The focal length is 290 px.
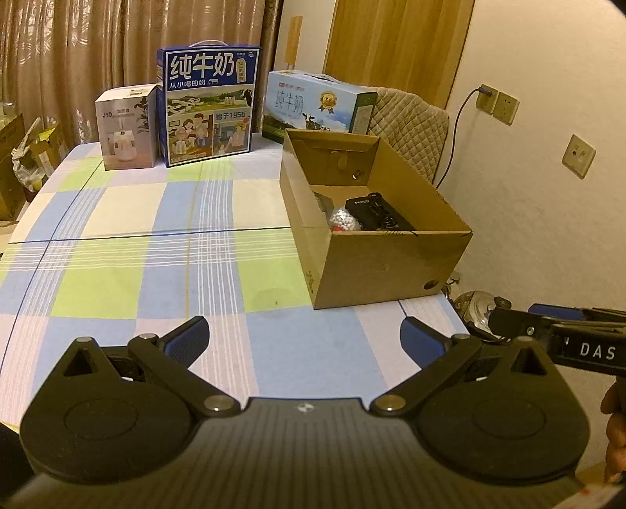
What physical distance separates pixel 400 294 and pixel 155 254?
0.38 meters

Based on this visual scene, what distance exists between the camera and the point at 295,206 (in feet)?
1.55

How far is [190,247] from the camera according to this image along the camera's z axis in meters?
0.44

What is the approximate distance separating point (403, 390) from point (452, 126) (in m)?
1.11

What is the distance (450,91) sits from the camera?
34.67 inches

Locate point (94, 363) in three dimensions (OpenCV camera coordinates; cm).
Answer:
(-6.2, 3.4, 6.5)

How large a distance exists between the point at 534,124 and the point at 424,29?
1.519 ft

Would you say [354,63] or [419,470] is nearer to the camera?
[419,470]

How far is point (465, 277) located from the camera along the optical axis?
37.00 inches

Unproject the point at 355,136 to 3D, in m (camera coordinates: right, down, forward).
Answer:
(0.106, -0.236, 0.578)

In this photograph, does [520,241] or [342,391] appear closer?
[342,391]

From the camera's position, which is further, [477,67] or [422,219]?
[477,67]

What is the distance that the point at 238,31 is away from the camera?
1199mm

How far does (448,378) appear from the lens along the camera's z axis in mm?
67

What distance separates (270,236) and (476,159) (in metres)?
0.78

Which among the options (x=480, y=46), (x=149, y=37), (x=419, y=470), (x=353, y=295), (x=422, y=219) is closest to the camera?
(x=419, y=470)

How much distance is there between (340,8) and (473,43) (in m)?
0.50

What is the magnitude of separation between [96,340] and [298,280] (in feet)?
0.98

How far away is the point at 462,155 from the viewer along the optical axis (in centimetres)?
90.0

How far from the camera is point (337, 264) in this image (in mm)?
337

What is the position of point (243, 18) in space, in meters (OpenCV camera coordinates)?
(-0.320, -1.190, 1.145)

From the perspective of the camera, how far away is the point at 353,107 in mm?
621

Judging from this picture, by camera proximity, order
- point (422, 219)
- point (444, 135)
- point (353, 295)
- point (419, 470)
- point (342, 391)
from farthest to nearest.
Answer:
point (444, 135) → point (422, 219) → point (353, 295) → point (342, 391) → point (419, 470)
